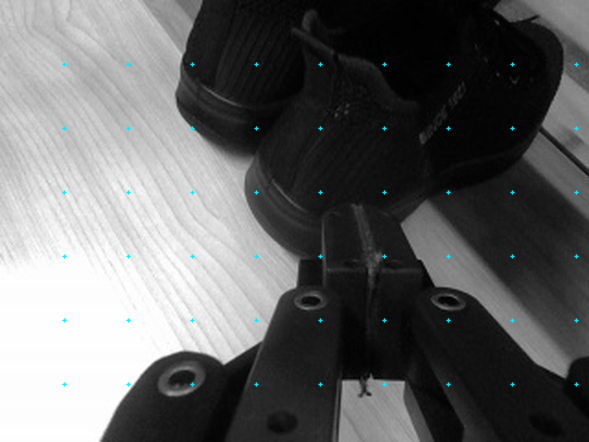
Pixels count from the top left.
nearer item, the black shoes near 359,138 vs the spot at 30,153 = The black shoes near 359,138
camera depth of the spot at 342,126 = 17.3 cm
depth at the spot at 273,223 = 22.0 cm
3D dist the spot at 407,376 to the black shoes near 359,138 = 11.8 cm
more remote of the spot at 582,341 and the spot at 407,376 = The spot at 582,341
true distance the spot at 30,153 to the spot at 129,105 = 7.1 cm
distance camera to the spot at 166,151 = 27.8 cm
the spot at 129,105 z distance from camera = 29.4 cm
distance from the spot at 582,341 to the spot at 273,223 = 19.8 cm
